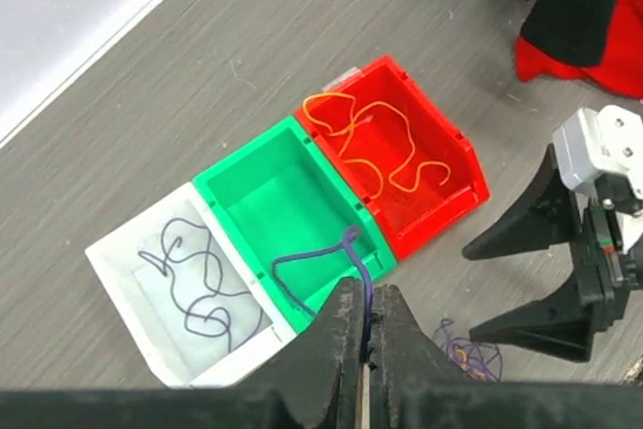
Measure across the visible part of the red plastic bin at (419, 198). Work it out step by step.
True size ≈ 18.5 cm
Opposite edges: (346, 79), (451, 225)
Apparent size = √((451 − 346)² + (225 − 79)²) = 180 px
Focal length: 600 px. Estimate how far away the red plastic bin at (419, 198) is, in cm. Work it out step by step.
Depth = focal length × true size ÷ apparent size = 600 × 18.5 ÷ 180 = 61.7 cm
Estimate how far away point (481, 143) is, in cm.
67.5
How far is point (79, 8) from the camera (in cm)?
70.3
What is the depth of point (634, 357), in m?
0.588
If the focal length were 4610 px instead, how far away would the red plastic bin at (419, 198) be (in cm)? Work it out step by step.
Depth = focal length × true size ÷ apparent size = 4610 × 18.5 ÷ 180 = 473.8 cm
